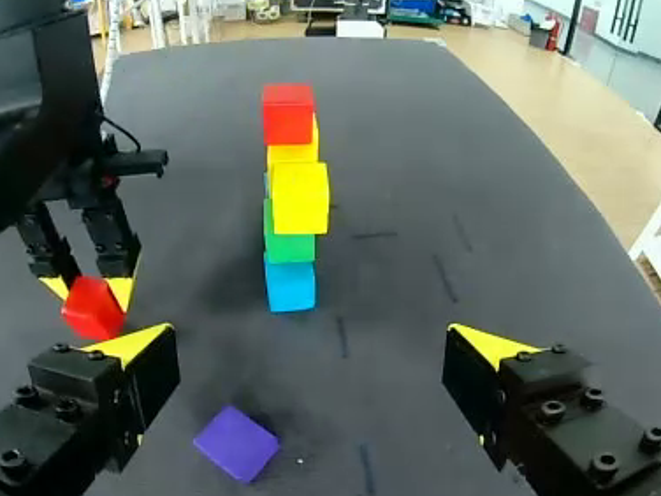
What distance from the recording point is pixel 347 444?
0.621ft

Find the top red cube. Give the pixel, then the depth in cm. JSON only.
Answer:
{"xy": [287, 115], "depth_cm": 20.9}

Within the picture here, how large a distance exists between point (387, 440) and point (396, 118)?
362 millimetres

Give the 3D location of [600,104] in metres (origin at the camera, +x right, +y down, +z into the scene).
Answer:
(2.320, -1.132, 2.378)

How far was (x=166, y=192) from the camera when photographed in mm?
325

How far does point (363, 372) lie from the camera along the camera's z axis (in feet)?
0.724

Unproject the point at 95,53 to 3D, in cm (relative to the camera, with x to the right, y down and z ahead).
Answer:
(-229.6, -180.9, 271.1)

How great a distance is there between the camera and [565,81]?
8.610 ft

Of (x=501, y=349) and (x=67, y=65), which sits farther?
(x=67, y=65)

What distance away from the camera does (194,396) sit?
203mm

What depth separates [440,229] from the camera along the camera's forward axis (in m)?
0.305

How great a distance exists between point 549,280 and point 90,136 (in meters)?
0.328

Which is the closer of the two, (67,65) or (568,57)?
(67,65)

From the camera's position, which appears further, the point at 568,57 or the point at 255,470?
the point at 568,57

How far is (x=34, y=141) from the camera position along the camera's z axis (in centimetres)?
10.0

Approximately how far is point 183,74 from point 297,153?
0.423 metres

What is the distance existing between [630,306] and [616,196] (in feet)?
6.155

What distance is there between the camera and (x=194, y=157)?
36.3cm
